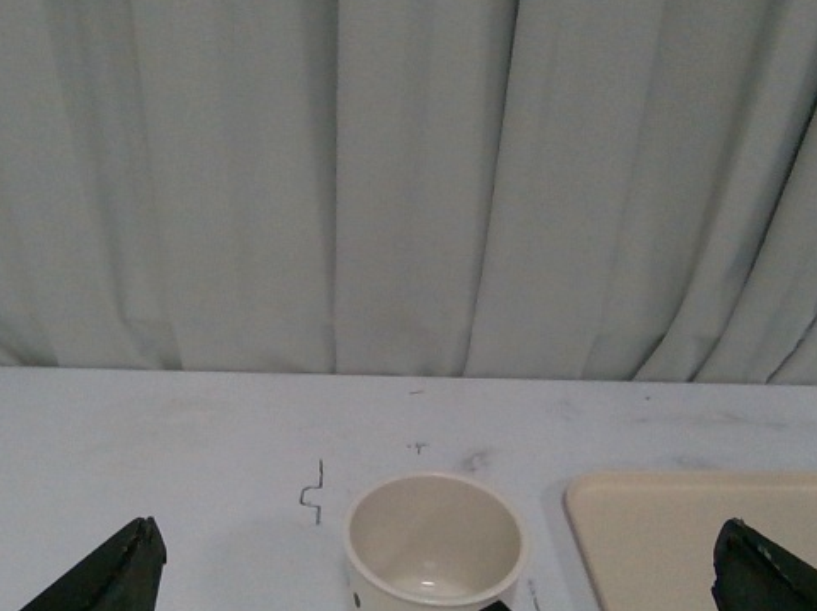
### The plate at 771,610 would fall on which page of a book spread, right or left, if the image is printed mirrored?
left

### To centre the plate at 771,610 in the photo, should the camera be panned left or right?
right

